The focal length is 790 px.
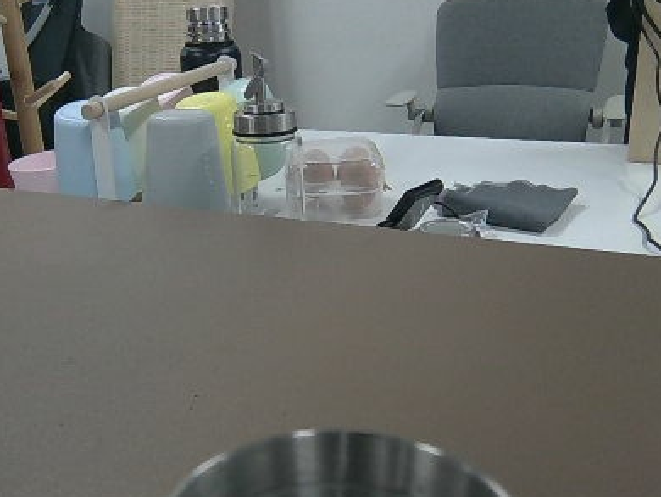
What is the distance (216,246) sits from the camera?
52.6 centimetres

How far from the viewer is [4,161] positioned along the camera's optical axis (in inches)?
32.75

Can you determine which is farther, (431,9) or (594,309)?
(431,9)

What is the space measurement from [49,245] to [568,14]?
185.4 centimetres

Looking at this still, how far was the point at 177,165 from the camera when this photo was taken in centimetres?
65.3

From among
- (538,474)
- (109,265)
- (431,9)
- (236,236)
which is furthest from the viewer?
(431,9)

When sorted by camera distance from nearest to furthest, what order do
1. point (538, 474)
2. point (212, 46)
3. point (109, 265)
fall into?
point (538, 474)
point (109, 265)
point (212, 46)

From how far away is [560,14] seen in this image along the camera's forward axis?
2.105 metres

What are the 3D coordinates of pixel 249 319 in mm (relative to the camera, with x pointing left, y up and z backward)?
(44, -39, -424)

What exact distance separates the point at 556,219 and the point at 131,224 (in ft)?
1.542

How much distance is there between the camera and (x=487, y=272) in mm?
474

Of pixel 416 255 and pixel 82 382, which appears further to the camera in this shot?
pixel 416 255

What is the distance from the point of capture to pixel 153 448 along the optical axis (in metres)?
0.316

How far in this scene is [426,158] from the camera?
44.00 inches

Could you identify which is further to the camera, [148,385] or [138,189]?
[138,189]

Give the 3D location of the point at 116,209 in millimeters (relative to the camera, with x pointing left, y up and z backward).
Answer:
(169, 31, -611)

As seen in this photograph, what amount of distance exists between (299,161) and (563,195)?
14.33 inches

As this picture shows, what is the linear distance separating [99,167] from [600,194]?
0.575 m

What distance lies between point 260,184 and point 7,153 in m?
0.367

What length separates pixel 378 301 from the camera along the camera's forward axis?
1.445ft

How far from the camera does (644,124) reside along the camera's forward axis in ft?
3.398

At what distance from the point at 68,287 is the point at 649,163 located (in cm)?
82.0

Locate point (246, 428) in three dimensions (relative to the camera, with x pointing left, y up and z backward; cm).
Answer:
(3.5, -7.6, -32.8)
